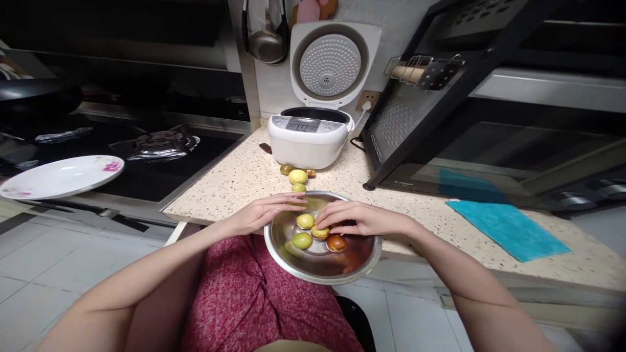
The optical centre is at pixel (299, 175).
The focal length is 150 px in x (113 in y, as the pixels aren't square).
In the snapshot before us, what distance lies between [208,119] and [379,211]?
0.920 m

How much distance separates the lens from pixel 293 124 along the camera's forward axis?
1.193 feet

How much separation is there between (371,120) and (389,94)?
0.384ft

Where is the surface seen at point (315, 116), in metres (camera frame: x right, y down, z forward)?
(0.052, -0.248, 0.486)

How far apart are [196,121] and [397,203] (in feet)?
3.187

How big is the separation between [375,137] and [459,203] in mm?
350

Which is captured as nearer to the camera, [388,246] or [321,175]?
[388,246]

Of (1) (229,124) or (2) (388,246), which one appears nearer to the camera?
(2) (388,246)

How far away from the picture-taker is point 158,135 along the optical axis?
0.540 metres

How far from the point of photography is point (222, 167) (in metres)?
0.467

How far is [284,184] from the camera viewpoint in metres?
0.426

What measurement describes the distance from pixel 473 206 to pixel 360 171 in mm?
312

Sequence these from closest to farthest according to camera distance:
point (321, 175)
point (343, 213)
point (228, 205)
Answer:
point (343, 213) < point (228, 205) < point (321, 175)

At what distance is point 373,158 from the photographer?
1.569ft

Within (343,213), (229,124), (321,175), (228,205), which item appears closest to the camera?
(343,213)

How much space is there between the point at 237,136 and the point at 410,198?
2.843 feet

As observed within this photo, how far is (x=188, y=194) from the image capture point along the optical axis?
0.379 m

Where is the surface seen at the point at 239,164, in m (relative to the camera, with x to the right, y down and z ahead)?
(-0.191, -0.044, 0.485)

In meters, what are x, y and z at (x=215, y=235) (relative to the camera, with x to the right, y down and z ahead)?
(-0.145, 0.140, 0.266)

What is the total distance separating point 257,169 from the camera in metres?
0.473

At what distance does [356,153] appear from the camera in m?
0.597

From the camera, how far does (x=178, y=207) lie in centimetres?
34.7

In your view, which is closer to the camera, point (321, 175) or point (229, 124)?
point (321, 175)
